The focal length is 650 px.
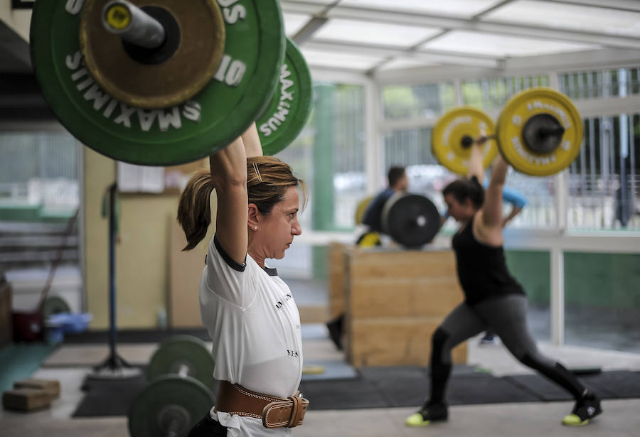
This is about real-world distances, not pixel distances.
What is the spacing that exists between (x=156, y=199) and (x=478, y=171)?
13.4ft

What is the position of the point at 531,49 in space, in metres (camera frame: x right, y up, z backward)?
(2.03, 1.63, -6.24)

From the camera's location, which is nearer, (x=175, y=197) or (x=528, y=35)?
(x=528, y=35)

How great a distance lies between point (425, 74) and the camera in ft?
23.6

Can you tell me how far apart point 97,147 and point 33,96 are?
4342 mm

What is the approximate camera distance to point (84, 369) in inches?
209

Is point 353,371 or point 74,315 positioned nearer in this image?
point 353,371

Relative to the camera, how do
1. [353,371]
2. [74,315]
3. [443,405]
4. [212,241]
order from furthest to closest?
[74,315] → [353,371] → [443,405] → [212,241]

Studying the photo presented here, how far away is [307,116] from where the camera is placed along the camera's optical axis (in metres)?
2.08

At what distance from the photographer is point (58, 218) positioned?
7.17 meters

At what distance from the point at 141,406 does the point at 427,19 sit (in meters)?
3.83

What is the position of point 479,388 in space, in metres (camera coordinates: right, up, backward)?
(1.13, -1.20, -4.60)

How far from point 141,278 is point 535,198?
4172 mm

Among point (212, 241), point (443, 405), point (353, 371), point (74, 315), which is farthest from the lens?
point (74, 315)

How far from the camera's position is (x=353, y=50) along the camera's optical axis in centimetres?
648

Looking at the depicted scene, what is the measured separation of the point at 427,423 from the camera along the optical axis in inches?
150

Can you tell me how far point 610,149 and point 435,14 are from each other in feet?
6.55

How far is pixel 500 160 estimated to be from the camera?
342cm

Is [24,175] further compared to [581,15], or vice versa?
[24,175]

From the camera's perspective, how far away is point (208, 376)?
388 cm

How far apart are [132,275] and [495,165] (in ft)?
15.5

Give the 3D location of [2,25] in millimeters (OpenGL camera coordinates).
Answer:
(-1550, 944, -3170)

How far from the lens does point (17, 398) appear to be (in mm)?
4207
